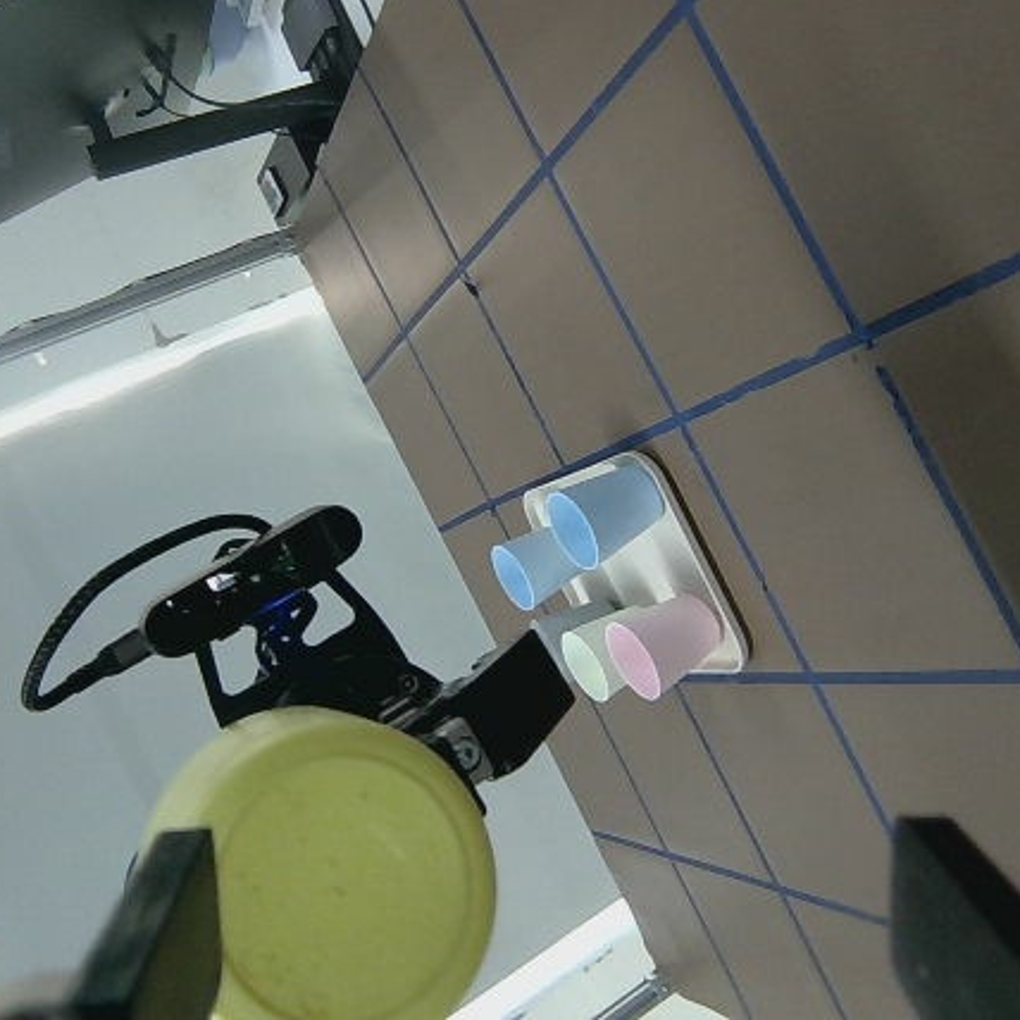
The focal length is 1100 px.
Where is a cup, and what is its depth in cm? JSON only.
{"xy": [601, 513], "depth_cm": 96.2}
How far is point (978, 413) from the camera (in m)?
0.642
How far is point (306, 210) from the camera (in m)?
1.496
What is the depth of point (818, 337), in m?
0.732
